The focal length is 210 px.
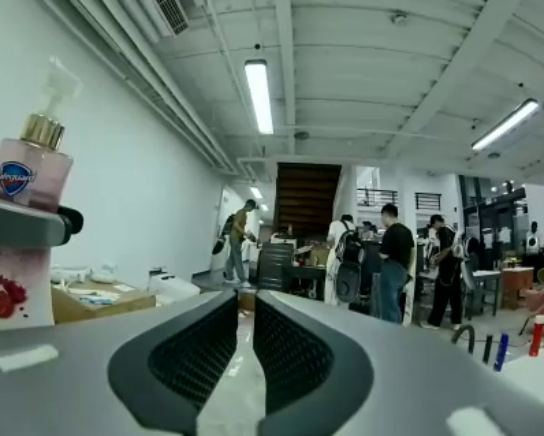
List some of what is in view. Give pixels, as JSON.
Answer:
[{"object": "bottle", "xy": [29, 182]}]

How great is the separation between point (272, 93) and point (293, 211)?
2721 millimetres

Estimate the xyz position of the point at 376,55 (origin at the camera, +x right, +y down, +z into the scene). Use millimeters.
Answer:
(994, -1443, 1484)

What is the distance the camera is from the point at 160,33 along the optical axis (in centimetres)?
114.1

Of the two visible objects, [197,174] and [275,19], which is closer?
[275,19]

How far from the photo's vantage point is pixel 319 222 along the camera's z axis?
14.755ft

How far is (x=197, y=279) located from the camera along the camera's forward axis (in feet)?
11.612

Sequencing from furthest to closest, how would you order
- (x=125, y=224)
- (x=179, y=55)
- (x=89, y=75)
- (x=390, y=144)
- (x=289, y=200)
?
(x=289, y=200)
(x=390, y=144)
(x=125, y=224)
(x=179, y=55)
(x=89, y=75)

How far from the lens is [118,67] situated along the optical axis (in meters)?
1.386

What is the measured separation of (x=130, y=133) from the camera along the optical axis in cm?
180.9

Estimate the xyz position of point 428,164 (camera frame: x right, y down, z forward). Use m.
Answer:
(2.791, -0.873, 3.203)

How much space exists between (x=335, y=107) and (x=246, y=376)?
9.624ft

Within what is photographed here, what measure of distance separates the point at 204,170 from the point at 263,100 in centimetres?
216.1

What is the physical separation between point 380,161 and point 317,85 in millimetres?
1914

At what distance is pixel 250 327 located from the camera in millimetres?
2459

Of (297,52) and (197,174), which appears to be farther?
(197,174)

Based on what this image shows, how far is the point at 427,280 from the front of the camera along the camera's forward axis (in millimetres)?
3356

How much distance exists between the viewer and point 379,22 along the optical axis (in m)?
1.144
